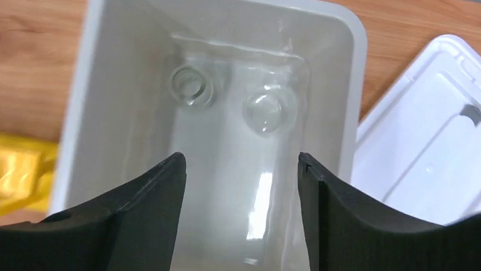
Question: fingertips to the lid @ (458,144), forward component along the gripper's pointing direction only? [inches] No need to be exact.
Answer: approx. 6 inches

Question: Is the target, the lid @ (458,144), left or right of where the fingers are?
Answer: right

